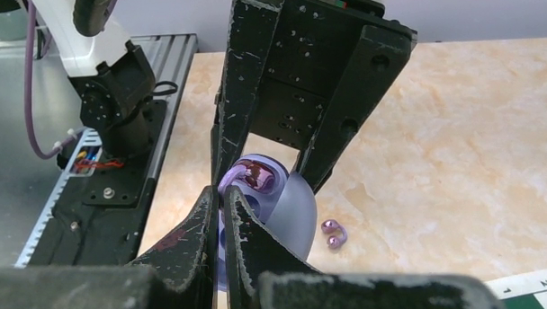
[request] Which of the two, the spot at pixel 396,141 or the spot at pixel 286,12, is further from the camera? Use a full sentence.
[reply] Measured from the camera, the farther of the spot at pixel 396,141 and the spot at pixel 286,12 is the spot at pixel 396,141.
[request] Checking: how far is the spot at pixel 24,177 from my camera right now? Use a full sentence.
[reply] The z-distance from the camera to the spot at pixel 24,177 is 19.2 inches.
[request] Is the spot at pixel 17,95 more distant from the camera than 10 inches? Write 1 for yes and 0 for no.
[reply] 1
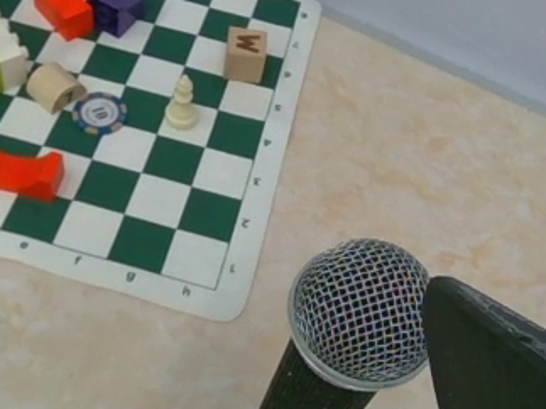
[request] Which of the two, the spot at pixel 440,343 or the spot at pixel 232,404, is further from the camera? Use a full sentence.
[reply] Measured from the camera, the farther of the spot at pixel 440,343 and the spot at pixel 232,404 is the spot at pixel 232,404.
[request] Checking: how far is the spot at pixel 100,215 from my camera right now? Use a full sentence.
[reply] The z-distance from the camera to the spot at pixel 100,215 is 19.4 inches.
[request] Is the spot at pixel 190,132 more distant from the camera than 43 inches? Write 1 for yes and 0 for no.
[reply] 0
